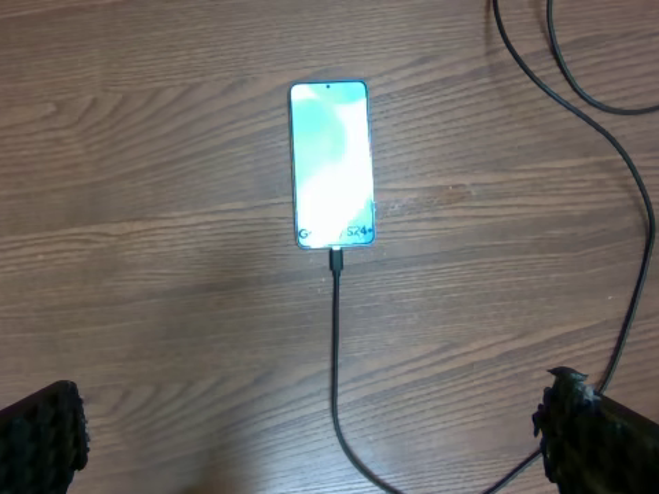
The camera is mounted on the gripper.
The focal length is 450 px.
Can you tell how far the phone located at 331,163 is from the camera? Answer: 42.6 centimetres, roughly.
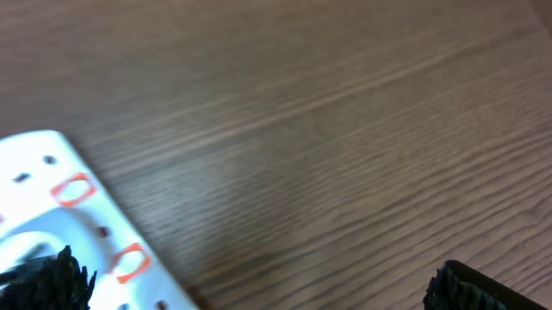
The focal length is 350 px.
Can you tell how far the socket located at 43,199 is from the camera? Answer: 19.7 centimetres, roughly.
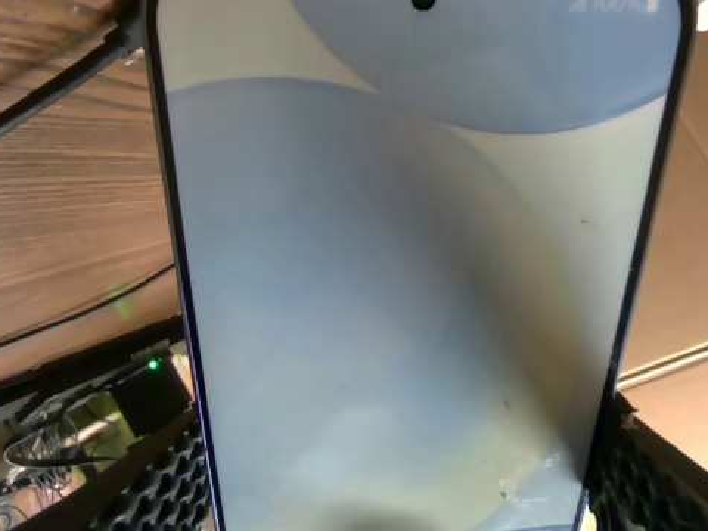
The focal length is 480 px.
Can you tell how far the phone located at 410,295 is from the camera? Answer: 7.9 centimetres, roughly.
